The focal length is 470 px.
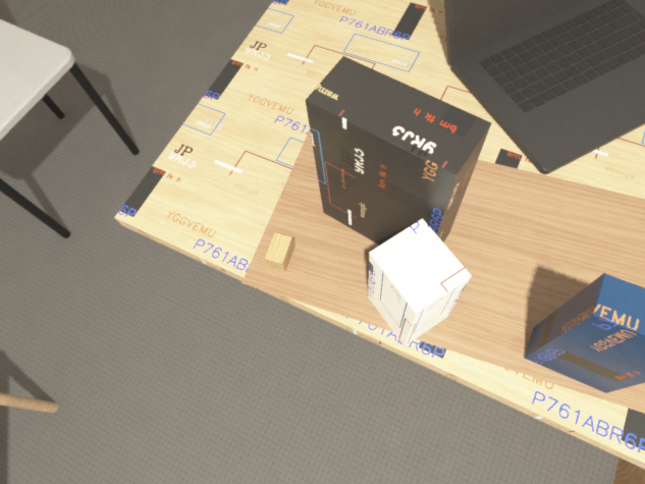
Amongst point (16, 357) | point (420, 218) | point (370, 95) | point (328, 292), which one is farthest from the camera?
point (16, 357)

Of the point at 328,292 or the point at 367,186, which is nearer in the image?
the point at 367,186

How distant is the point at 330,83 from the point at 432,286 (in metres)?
0.213

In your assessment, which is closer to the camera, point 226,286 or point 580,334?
point 580,334

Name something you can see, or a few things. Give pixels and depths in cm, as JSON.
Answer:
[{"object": "laptop", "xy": [553, 68], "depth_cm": 69.5}, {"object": "box", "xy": [389, 152], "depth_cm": 42.3}, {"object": "block", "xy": [279, 252], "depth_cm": 58.7}]

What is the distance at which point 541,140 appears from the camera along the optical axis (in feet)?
2.121

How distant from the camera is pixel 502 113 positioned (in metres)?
0.670

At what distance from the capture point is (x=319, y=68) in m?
0.748

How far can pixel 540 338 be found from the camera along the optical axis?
50.2 centimetres

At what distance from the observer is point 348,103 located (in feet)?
1.414

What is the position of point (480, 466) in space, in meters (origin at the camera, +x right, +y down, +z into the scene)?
(0.409, 0.581, 1.223)

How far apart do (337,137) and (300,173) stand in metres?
0.218

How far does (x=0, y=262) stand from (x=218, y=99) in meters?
1.287

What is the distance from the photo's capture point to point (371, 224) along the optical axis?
1.885ft

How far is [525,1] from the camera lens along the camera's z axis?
701 mm

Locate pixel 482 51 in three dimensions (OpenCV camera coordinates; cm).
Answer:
(24.5, -29.2, 72.1)

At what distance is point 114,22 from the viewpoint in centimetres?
203.8

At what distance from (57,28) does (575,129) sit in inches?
86.54
